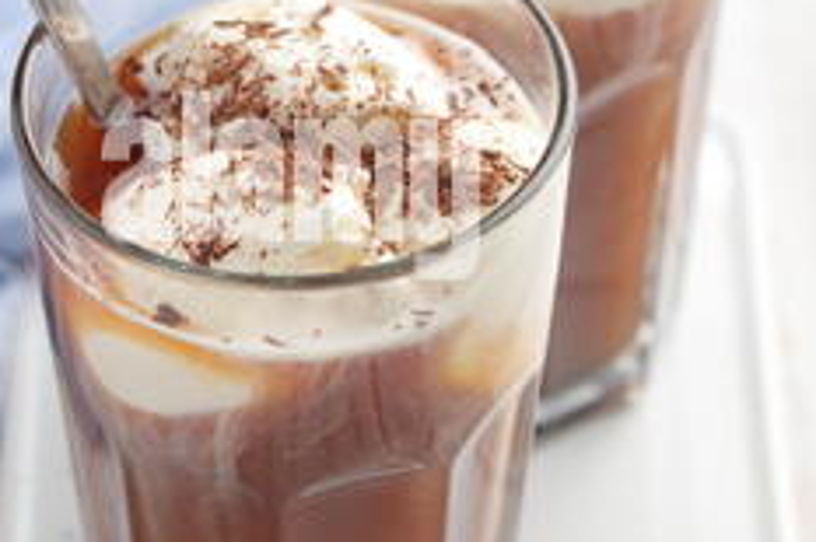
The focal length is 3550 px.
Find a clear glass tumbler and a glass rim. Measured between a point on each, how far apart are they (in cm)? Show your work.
Clear glass tumbler: at (302, 417), depth ≈ 55.4 cm
Glass rim: at (348, 274), depth ≈ 52.8 cm
Difference across the image ≈ 2.4 cm
Depth difference = 55.4 - 52.8 = 2.6 cm
Distance = √(difference across the image² + depth difference²) = √(2.4² + 2.6²) = 3.5 cm
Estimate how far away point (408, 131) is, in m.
0.565
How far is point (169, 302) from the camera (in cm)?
54.2
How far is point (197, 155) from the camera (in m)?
0.564
